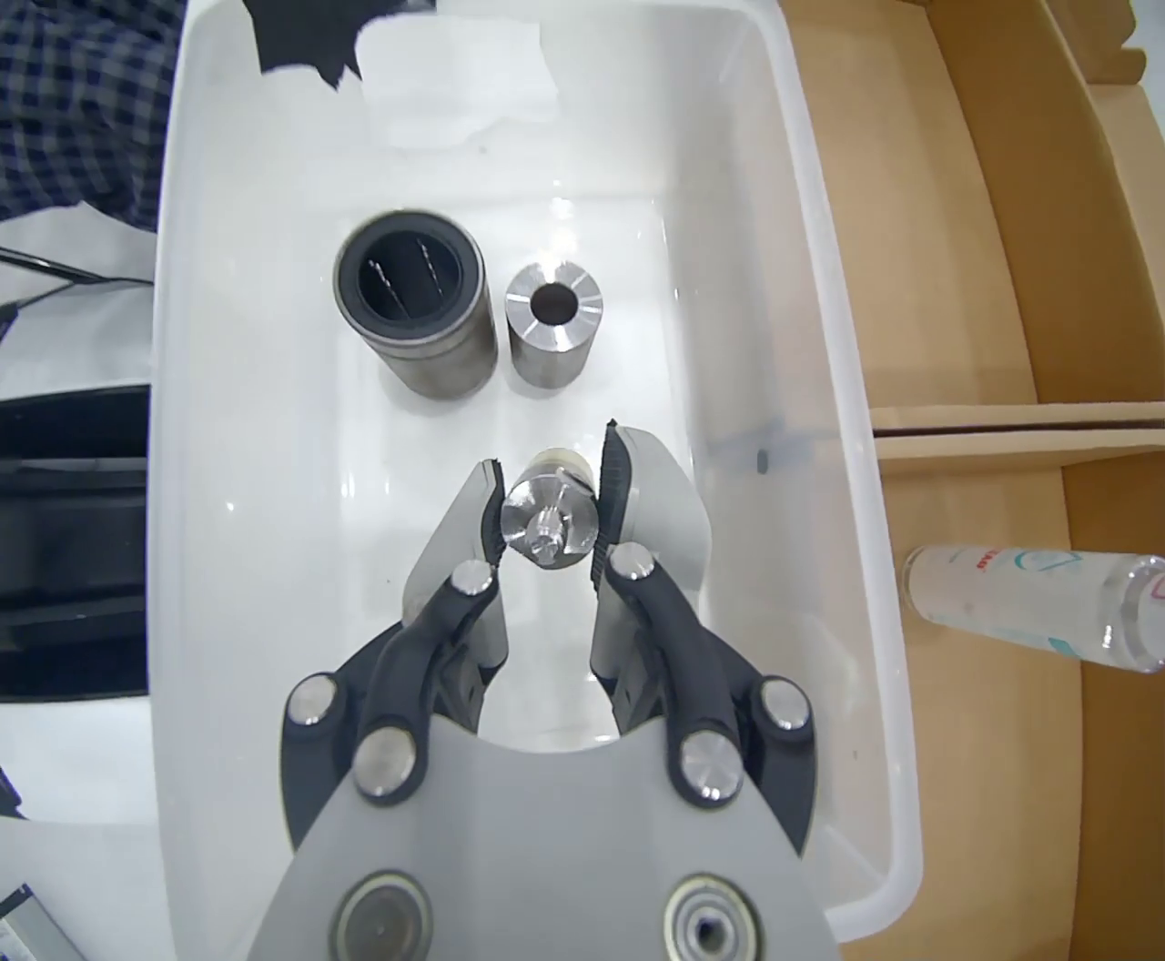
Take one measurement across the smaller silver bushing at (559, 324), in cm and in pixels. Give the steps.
Physical size ≈ 3.5 cm
Edge pixels: (508, 329), (600, 321)
Size in the image = √((600 - 508)² + (329 - 321)²) = 92 px
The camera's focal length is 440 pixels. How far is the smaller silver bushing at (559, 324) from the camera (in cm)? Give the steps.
Depth = focal length · physical size / size in the image = 440 · 3.5 / 92 = 16.7 cm
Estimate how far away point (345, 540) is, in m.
0.197
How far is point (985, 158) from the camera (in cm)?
24.2
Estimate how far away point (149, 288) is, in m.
0.438
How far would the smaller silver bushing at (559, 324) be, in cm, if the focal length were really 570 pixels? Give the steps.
Depth = focal length · physical size / size in the image = 570 · 3.5 / 92 = 21.7 cm
